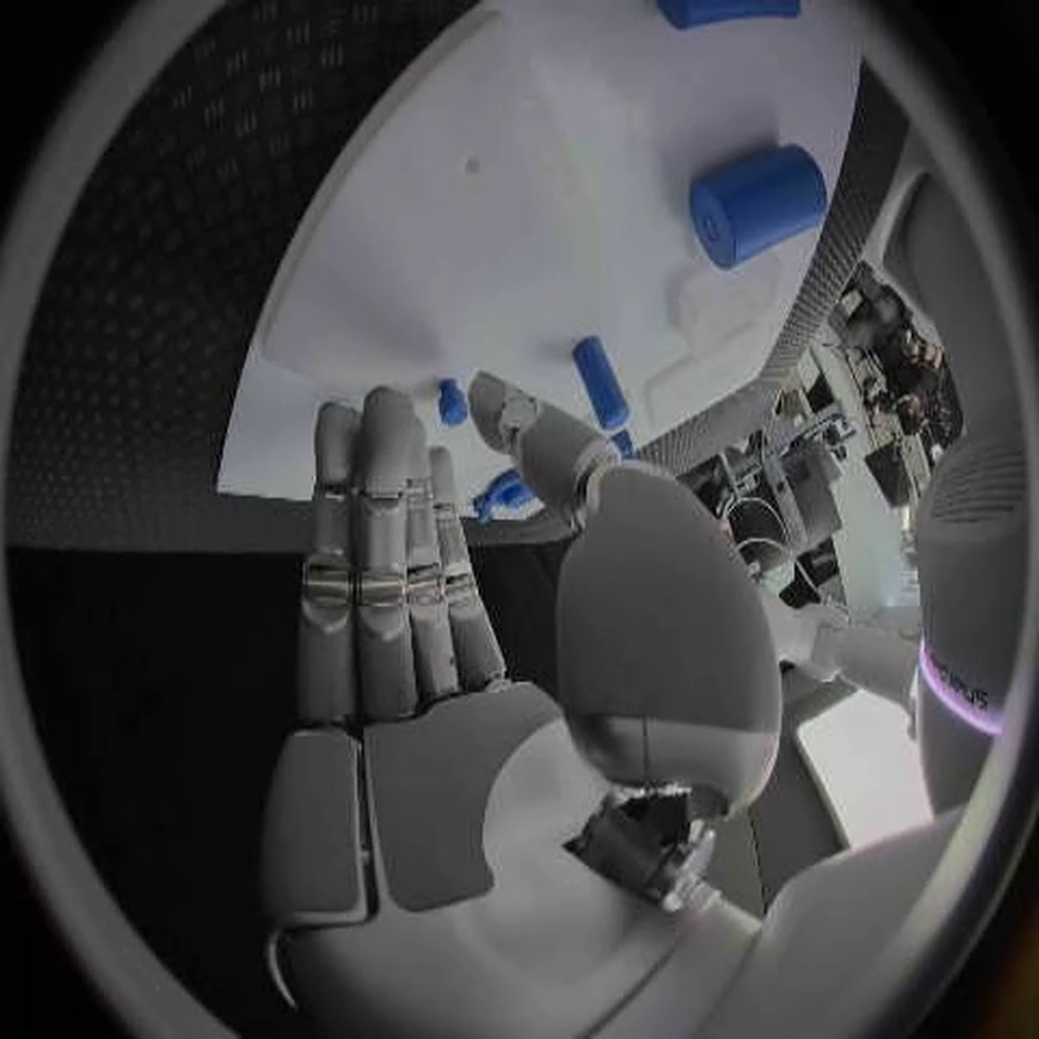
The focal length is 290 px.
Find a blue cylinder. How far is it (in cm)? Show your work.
Pixel: (589, 356)
Endpoints: (583, 341), (618, 425)
Size in pixels = √((618 − 583)² + (425 − 341)²) = 91 px
Real size ≈ 3.9 cm
Distance from the camera = focal length × real size ÷ size in pixels = 290 × 3.9 ÷ 91 = 12.4 cm
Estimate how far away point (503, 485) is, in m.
0.275
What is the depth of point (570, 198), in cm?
7.9
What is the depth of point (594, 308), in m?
0.131
